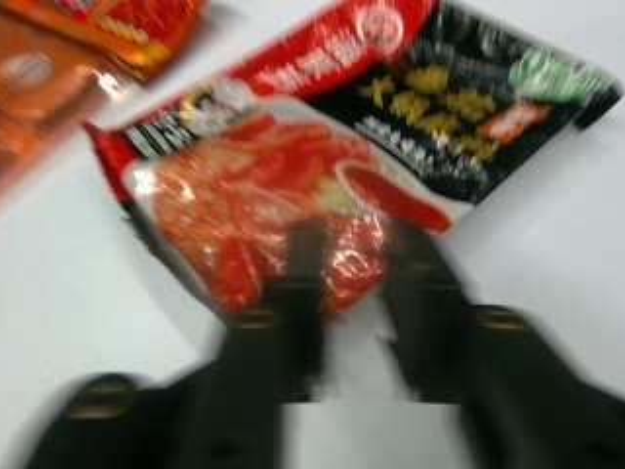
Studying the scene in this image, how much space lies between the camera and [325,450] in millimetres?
150

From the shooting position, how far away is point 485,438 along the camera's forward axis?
0.062 metres

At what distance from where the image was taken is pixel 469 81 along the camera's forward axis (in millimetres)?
207

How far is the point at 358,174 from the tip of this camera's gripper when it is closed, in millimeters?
69

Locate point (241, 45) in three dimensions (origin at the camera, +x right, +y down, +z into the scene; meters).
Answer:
(-0.046, -0.122, 0.275)

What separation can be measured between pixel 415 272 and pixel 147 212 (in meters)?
0.126

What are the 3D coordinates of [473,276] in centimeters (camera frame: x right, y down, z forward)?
(6.7, 1.7, 17.7)

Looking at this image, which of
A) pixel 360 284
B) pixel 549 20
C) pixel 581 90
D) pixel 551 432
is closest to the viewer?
pixel 551 432

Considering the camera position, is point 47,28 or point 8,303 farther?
point 47,28

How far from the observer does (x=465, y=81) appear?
8.17 inches

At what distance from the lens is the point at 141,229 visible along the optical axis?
0.179m

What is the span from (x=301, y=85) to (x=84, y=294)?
14.5 centimetres

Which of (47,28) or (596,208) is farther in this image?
(47,28)

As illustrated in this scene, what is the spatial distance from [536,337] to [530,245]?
0.129 metres

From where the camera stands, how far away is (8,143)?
23.5cm

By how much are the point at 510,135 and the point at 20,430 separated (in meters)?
0.234

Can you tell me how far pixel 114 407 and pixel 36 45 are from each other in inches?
11.73

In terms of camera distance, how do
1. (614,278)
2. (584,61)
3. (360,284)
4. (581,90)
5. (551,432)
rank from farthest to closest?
(584,61) > (581,90) > (614,278) > (360,284) > (551,432)

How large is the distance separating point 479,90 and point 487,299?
10.0 centimetres

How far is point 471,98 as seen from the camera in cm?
20.0

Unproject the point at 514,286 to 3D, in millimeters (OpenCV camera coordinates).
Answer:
(82, 21, 172)

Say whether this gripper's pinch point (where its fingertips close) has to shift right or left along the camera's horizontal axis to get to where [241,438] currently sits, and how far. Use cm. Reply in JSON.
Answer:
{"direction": "left", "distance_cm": 1.7}

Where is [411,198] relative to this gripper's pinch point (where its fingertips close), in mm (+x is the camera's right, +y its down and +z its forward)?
(31, -21, 56)

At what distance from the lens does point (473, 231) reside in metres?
0.187

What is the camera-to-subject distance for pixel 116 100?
258mm

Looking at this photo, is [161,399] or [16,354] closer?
[161,399]

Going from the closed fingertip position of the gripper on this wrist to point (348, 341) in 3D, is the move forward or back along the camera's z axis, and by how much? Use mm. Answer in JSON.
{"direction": "forward", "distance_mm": 56}
